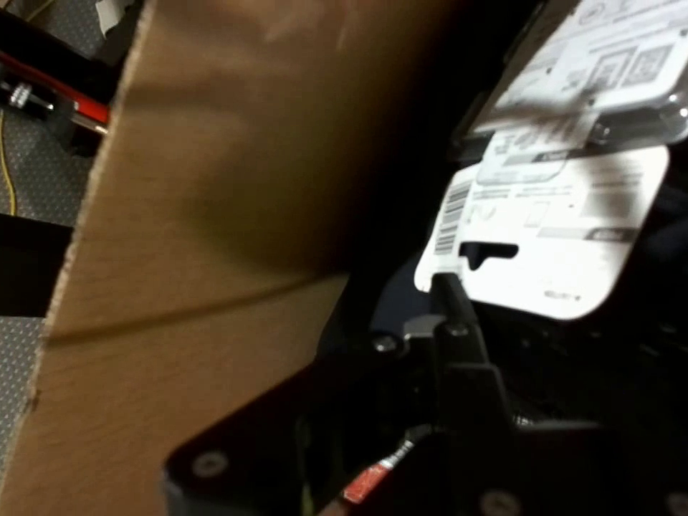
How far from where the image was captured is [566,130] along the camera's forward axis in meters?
0.163

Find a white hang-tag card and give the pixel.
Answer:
[550, 244]

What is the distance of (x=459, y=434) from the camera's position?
84 mm

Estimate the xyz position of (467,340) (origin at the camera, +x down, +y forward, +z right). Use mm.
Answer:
(19, 122, 29)

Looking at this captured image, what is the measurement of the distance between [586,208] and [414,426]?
78 millimetres

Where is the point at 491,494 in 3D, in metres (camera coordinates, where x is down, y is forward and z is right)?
(0.032, 0.070, 0.020)

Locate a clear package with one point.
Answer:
(628, 72)

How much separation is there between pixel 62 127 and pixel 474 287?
25.8 centimetres

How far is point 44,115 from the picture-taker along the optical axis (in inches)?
11.88

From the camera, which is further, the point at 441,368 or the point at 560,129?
the point at 560,129

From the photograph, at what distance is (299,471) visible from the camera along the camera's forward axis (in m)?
0.087

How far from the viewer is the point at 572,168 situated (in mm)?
156

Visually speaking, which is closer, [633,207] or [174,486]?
[174,486]

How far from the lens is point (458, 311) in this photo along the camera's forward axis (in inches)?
5.48

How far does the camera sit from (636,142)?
0.144 m

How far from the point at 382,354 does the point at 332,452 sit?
0.024 metres

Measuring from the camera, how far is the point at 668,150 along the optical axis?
137mm

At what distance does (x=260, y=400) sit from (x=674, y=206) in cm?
12.9
